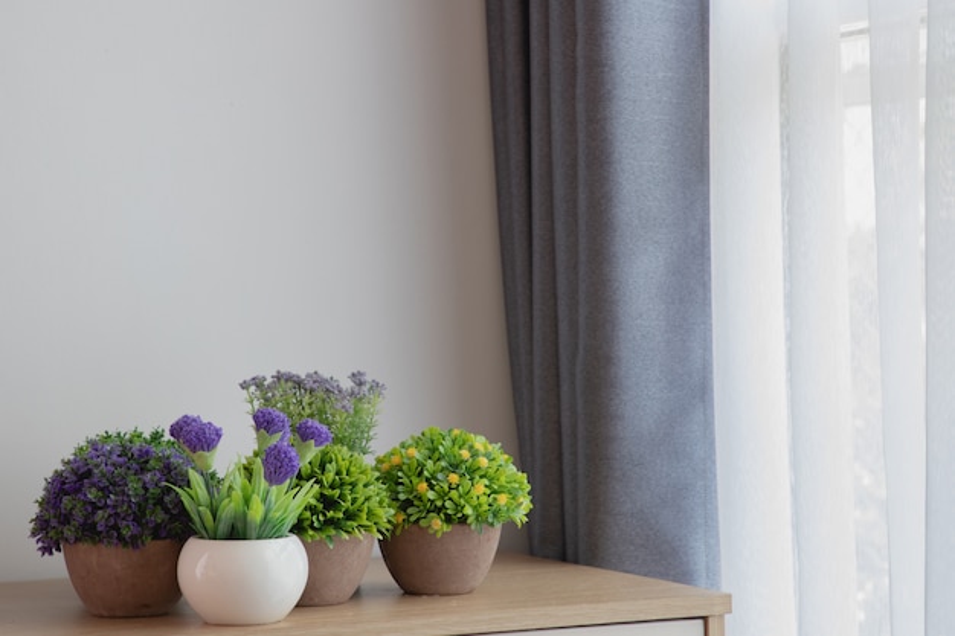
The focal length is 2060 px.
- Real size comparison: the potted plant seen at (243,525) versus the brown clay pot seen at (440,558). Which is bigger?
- the potted plant
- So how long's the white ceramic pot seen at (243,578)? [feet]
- 0.3 feet
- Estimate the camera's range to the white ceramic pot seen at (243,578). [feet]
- 5.3 feet
